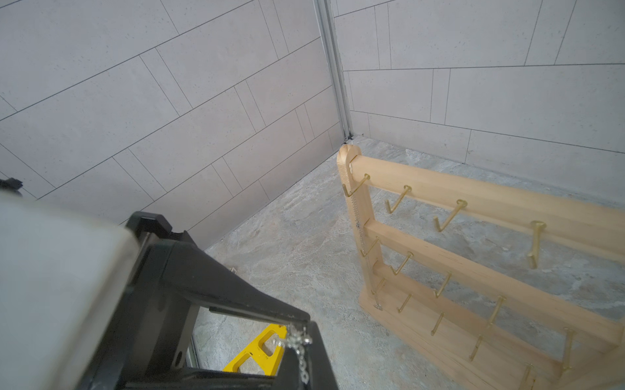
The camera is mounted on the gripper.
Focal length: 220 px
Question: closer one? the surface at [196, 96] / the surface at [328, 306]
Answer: The surface at [328, 306]

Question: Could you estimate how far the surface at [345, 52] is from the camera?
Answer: Approximately 69.9 centimetres

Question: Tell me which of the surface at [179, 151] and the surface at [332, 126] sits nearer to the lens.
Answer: The surface at [179, 151]

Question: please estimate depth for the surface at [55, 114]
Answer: Approximately 43.5 centimetres

